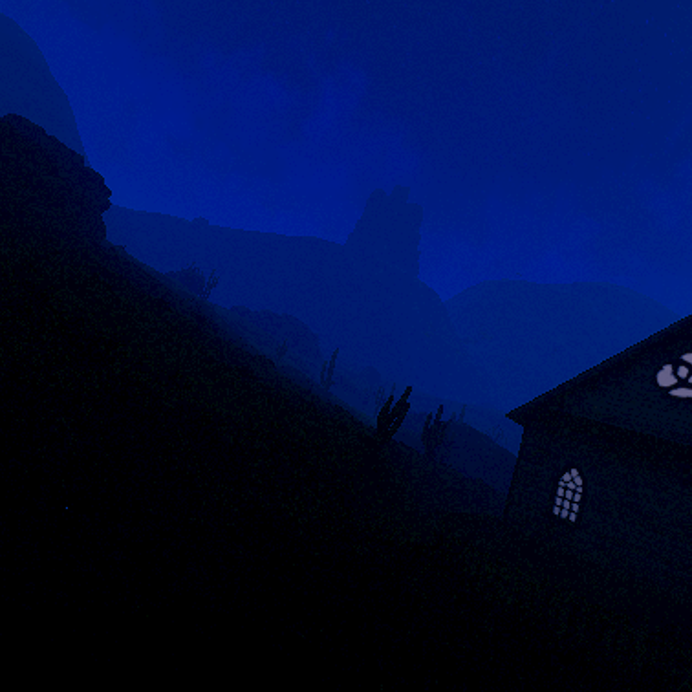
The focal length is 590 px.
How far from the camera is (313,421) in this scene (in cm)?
2201

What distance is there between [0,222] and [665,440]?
2794cm

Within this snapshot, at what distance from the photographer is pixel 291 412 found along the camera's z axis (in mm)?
21892

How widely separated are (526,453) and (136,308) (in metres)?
16.7

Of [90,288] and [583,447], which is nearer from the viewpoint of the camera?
[90,288]

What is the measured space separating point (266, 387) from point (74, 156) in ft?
92.1

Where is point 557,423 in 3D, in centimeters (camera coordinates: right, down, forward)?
(783, 272, 2421)

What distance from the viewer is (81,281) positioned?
21.8m

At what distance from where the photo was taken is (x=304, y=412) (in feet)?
76.0

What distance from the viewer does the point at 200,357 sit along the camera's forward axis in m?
22.2

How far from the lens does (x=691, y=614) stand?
69.7ft

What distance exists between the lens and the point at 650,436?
22.8m

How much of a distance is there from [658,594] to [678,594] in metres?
0.56

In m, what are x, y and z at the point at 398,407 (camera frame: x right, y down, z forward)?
(1.81, 2.17, 23.51)

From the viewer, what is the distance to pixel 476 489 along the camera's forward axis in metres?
37.1

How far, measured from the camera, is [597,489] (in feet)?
76.4

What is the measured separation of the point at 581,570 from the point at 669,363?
7.97 m

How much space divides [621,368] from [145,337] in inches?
699

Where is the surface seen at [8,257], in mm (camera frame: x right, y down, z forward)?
(-12697, -3306, 20310)
